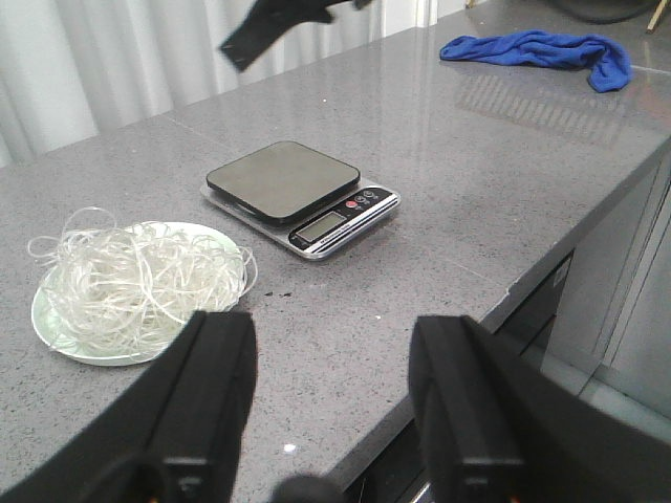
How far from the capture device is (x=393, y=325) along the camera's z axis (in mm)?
442

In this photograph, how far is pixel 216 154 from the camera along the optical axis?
722 mm

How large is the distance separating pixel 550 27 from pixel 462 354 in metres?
1.26

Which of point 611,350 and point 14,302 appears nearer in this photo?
point 14,302

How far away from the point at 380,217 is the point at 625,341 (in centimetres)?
104.4

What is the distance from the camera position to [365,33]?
1139 millimetres

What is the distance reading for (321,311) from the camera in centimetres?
45.8

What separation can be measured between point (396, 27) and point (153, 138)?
67.9 centimetres

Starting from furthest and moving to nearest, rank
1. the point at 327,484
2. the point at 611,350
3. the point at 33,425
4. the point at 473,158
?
the point at 611,350 > the point at 473,158 > the point at 33,425 > the point at 327,484

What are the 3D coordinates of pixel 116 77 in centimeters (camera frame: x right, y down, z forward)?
(-33.9, -23.4, 80.2)

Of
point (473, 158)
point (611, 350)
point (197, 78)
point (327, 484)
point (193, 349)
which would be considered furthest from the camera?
point (611, 350)

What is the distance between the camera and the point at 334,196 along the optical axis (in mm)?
563

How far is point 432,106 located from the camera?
836 mm

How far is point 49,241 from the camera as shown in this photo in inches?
22.24

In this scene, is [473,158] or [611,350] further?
[611,350]

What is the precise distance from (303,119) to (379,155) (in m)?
0.17

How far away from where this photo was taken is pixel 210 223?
578 millimetres

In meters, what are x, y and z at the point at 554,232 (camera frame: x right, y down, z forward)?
(0.228, 0.004, 0.542)

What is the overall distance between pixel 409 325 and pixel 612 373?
46.04 inches

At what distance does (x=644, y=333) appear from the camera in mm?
1242

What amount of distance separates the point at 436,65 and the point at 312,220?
0.60 metres

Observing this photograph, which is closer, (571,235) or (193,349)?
(193,349)

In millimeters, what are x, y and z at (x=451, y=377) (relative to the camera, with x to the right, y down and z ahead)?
(21, 27, 93)
